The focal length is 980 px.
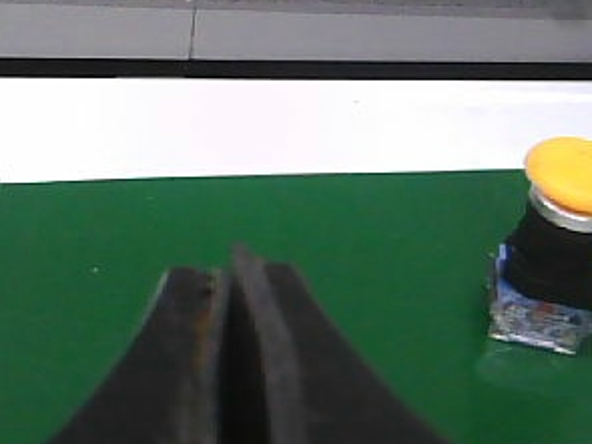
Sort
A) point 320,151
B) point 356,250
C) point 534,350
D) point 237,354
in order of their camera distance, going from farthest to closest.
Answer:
point 320,151, point 356,250, point 534,350, point 237,354

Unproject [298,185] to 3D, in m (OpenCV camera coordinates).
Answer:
(0.001, -0.016, 0.441)

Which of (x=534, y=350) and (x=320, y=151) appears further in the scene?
(x=320, y=151)

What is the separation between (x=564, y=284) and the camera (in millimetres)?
366

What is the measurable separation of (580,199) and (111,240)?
0.589 feet

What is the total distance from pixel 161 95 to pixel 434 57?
0.603ft

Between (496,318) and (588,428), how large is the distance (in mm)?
49

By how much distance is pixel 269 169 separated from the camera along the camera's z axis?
55.6 centimetres

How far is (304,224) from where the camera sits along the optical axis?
0.421 meters

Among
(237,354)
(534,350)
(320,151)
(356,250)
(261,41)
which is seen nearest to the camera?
(237,354)

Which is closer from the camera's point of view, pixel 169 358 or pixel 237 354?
pixel 169 358

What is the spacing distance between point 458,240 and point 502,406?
87mm

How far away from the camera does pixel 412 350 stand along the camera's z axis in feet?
1.228

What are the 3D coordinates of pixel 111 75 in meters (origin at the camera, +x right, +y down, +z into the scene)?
(-0.117, -0.092, 0.612)

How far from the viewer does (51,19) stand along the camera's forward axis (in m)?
0.576

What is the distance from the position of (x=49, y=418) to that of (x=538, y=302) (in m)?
0.178

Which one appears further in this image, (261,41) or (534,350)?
(261,41)

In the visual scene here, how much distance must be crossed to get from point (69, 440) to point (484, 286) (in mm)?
341

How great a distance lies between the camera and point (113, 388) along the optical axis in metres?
0.088

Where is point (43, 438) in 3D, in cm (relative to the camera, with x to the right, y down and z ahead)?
(-8.1, 6.9, 32.2)

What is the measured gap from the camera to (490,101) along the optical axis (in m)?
0.637

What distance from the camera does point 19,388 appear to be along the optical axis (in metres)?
0.336

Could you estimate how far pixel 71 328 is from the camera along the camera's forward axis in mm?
359
